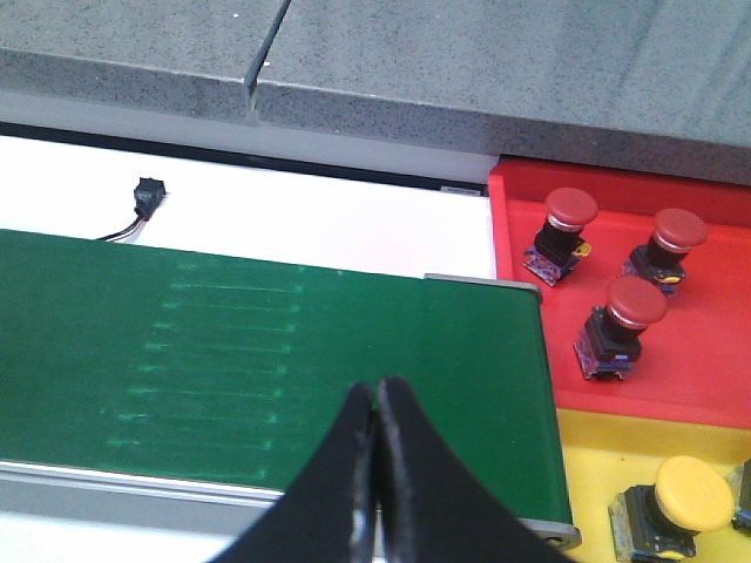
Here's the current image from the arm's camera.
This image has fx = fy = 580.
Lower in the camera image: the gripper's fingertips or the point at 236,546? In the camera image, the point at 236,546 appears lower than the gripper's fingertips.
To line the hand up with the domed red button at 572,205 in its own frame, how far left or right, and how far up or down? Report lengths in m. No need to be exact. It's 0.14 m to the right and 0.04 m down in the gripper's frame.
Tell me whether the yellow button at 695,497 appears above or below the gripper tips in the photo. The yellow button at 695,497 appears below the gripper tips in the photo.
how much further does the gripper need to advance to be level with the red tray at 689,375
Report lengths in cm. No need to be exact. 28 cm.
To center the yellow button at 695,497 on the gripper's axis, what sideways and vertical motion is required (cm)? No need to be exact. The in-plane displacement from the gripper axis to the yellow button at 695,497 amounts to 16 cm to the right and 14 cm down.
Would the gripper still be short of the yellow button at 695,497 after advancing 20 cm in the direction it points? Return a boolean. False
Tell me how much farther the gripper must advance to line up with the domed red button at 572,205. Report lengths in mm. It's 320 mm.
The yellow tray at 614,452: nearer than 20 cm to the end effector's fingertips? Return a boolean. False
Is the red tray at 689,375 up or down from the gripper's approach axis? In the end effector's frame, the vertical direction toward the red tray at 689,375 is down.
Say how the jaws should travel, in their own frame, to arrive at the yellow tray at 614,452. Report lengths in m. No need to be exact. In the end effector's own frame, reaching the yellow tray at 614,452 takes a move of 0.15 m to the right, 0.18 m down and 0.22 m forward.
